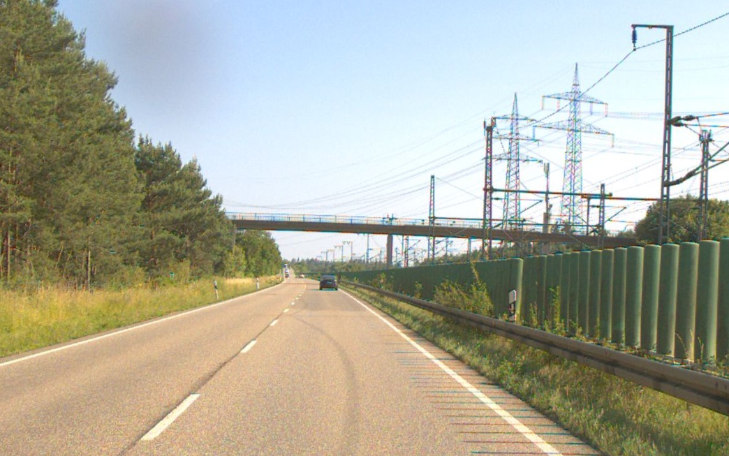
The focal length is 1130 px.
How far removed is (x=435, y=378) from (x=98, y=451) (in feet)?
27.1

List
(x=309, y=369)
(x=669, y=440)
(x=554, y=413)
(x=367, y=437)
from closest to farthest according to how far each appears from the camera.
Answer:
(x=669, y=440)
(x=367, y=437)
(x=554, y=413)
(x=309, y=369)

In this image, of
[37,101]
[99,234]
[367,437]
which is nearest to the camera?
[367,437]

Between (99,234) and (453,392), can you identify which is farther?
(99,234)

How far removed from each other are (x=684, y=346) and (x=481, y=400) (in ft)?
10.2

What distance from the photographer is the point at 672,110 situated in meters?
43.5

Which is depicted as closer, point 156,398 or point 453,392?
point 156,398

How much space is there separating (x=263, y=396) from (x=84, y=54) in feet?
112

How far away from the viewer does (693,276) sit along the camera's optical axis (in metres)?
12.1

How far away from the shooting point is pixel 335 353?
22.5 m

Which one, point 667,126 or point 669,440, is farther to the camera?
point 667,126

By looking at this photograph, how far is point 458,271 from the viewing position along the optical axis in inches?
1289

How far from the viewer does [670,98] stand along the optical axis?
43.6 metres

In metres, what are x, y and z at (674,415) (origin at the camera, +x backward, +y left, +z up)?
(-11.32, -3.12, -1.81)

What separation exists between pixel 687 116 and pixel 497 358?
88.2ft

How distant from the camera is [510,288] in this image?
23.4 m

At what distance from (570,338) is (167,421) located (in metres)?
6.60

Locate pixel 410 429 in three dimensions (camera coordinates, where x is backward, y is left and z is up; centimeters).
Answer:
(-1149, -48, -196)

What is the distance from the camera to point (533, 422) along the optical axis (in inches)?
476

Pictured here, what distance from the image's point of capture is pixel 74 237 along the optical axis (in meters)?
46.6

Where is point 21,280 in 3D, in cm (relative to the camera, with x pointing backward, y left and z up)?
(-3518, 1074, -156)

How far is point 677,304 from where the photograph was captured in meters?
12.7

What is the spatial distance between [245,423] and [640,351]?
5.00m
